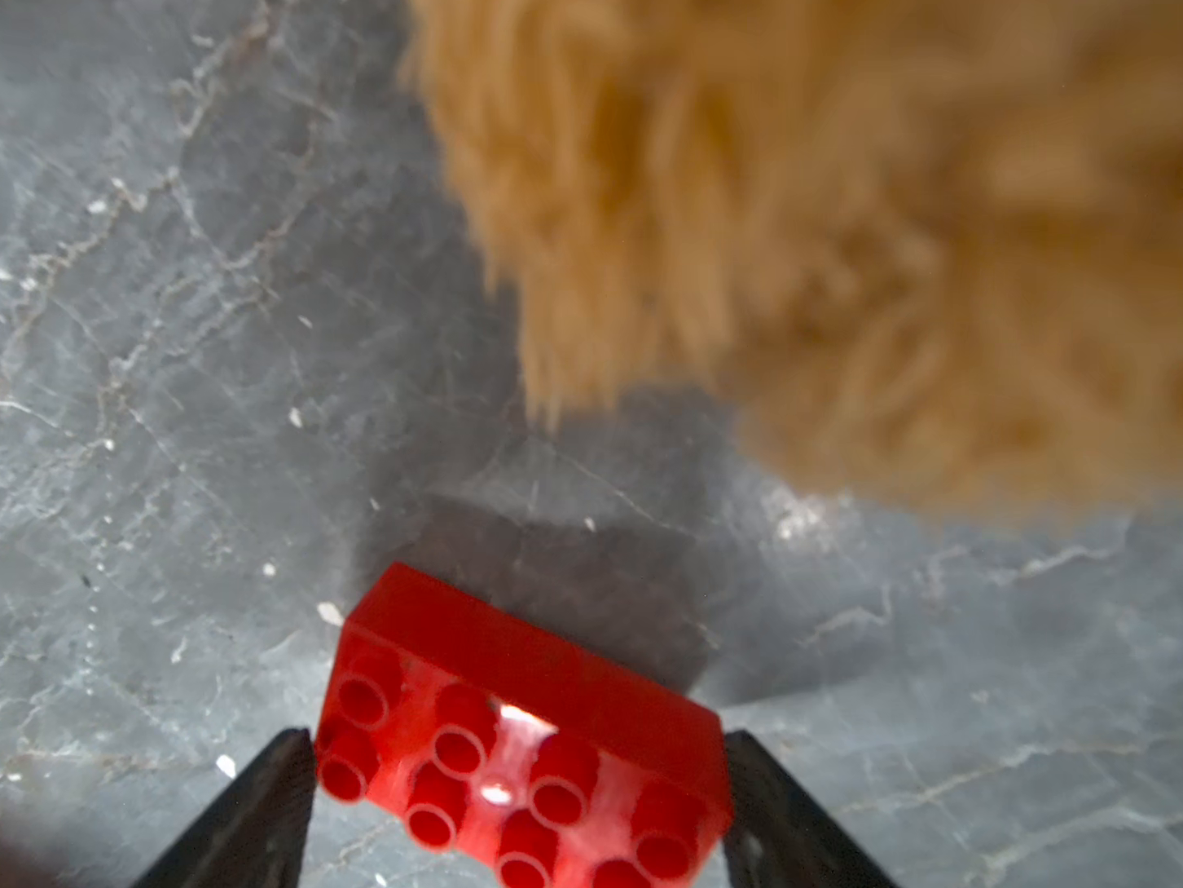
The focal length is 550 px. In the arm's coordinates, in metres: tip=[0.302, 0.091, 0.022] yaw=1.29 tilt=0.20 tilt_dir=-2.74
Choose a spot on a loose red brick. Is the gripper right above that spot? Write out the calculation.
Loose red brick: pixel (529, 671)
Spot straight below the gripper: (529, 756)
Error right in the image: about 0.000 m
Error up in the image: about 0.015 m
Image right, in the arm's axes = (cos(yaw), sin(yaw)) = (cos(1.29), sin(1.29)) = (0.277, 0.961)
Image up, in the arm's axes = (-sin(yaw), cos(yaw)) = (-0.961, 0.277)
Move = error right * image right + error up * image up = 0.000 * (0.277, 0.961) + 0.015 * (-0.961, 0.277) = (-0.014, 0.004) m
Target = tip + move = (0.302, 0.091) + (-0.014, 0.004) = (0.288, 0.095) m
Length of the move = sqrt((-0.014)^2 + 0.004^2) = 0.015 m
Lined up (within 0.02 m)? 0.015 < 0.02, so yes
